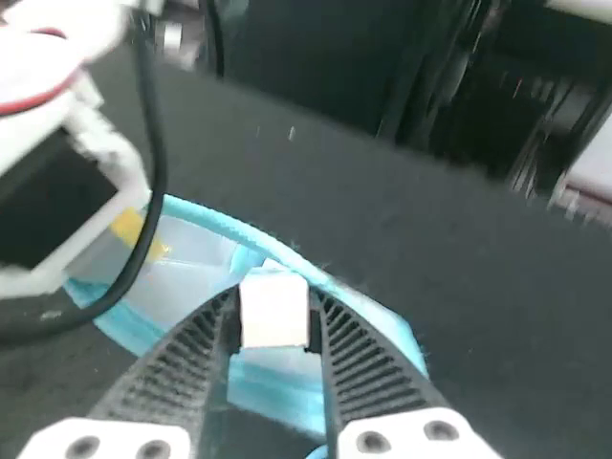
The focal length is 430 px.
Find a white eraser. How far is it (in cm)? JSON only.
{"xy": [273, 321], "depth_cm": 12.0}
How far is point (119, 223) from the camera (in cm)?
15.8
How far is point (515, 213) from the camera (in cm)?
40.9
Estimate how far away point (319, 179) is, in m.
0.418
